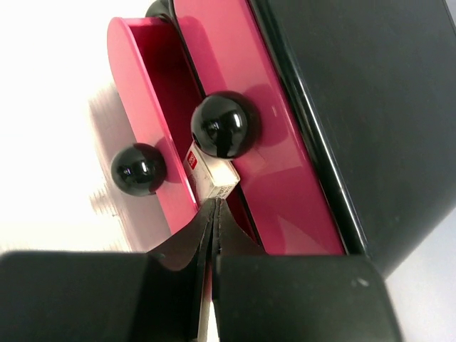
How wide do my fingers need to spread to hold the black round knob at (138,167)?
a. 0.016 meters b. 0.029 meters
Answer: b
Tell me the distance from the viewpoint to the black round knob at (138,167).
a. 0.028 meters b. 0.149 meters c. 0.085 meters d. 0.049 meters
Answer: b
